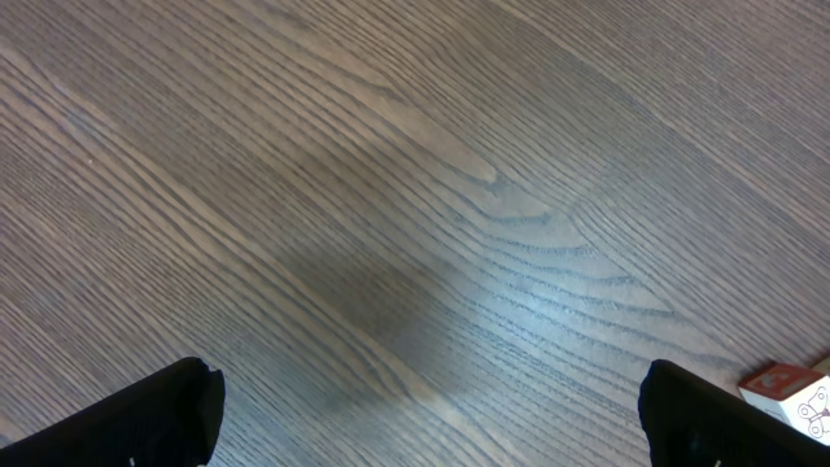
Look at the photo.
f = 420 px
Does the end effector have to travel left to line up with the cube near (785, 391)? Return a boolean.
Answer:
False
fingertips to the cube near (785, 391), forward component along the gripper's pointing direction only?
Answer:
9.4 cm.
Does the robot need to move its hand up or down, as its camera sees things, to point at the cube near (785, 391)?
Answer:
Down.
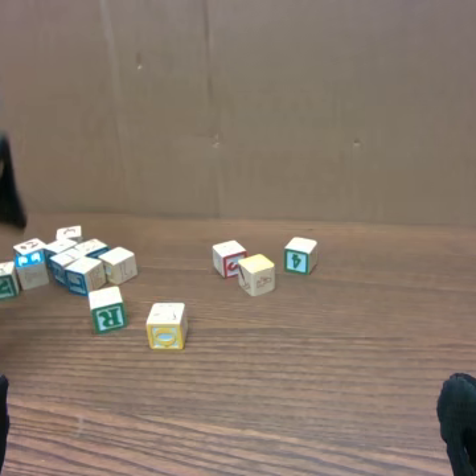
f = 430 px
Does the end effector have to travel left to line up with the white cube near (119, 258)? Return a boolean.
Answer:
True
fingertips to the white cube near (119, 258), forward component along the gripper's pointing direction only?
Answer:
35.8 cm.
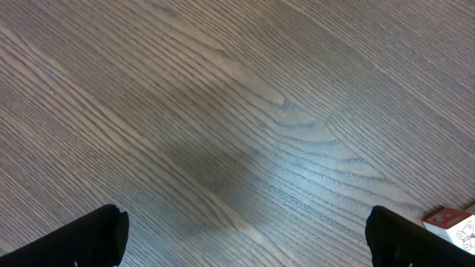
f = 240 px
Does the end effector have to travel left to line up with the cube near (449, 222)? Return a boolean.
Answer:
False
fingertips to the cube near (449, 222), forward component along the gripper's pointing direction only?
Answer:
9.5 cm.
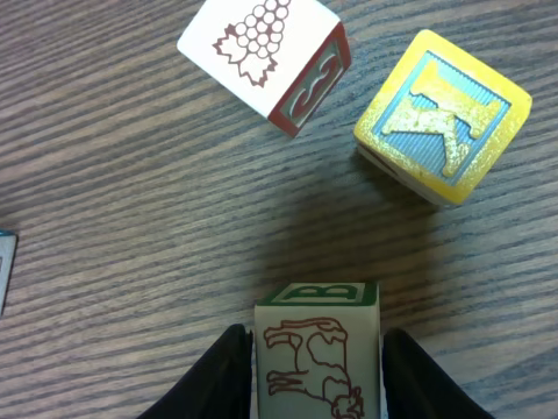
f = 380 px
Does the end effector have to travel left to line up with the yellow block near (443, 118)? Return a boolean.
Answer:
False
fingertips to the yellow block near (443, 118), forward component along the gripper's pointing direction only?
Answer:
1.4 cm.
